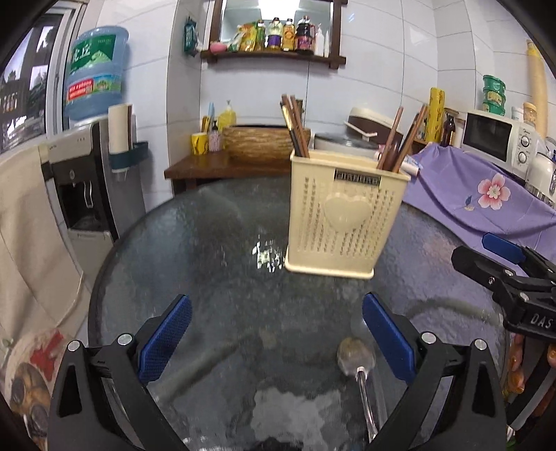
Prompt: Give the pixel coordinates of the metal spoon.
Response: (x=358, y=364)

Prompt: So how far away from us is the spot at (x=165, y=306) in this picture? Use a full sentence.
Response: The camera sees the spot at (x=165, y=306) at a depth of 22.5 cm.

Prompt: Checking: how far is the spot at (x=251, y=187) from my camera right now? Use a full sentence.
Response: The spot at (x=251, y=187) has a depth from the camera of 58.2 cm.

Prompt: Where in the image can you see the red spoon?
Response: I can't answer that: there isn't a red spoon in the photo.

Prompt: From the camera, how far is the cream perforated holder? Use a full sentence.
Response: The camera sees the cream perforated holder at a depth of 24.1 cm.

